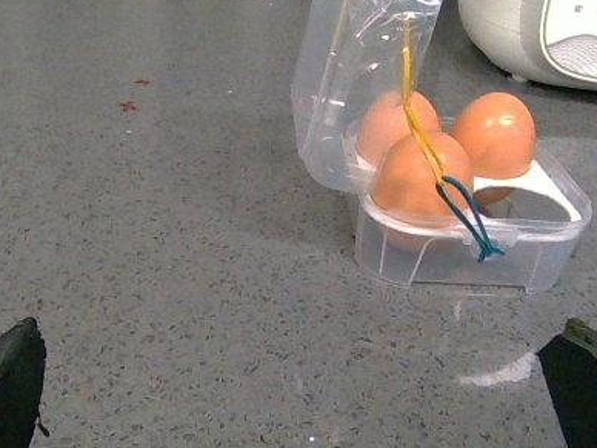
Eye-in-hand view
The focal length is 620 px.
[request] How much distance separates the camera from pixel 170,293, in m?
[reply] 0.255 meters from the camera.
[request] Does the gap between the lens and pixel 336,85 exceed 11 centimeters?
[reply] yes
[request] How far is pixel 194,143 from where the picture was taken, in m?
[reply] Estimated at 0.372 meters.
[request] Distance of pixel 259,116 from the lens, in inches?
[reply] 16.4 inches, roughly.
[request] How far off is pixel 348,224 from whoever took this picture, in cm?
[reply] Depth: 31.3 centimeters.
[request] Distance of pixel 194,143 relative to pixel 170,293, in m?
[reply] The distance is about 0.141 meters.
